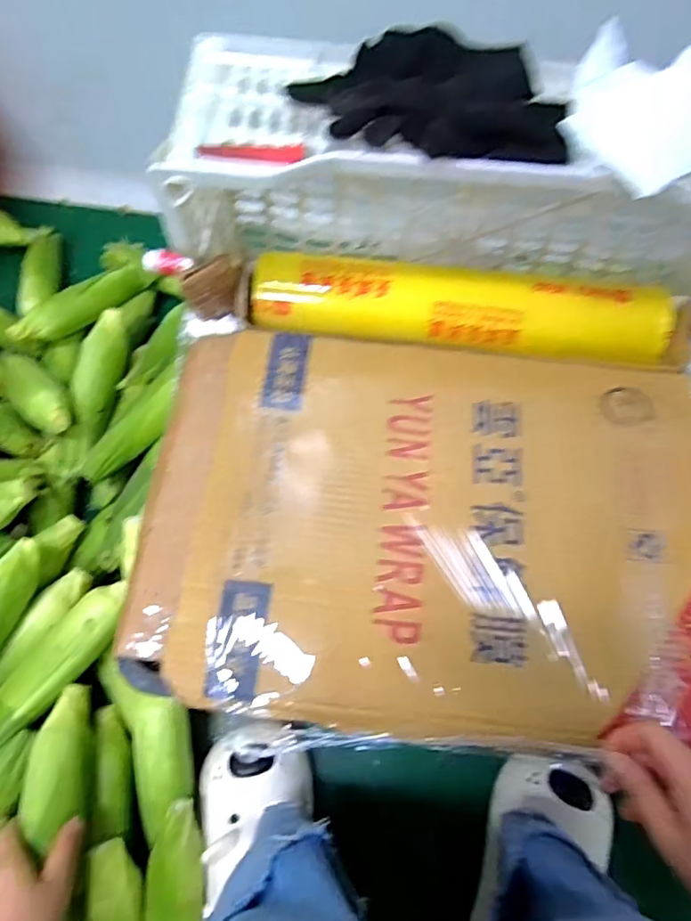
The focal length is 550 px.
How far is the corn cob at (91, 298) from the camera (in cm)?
78.7
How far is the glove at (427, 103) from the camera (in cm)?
42.7
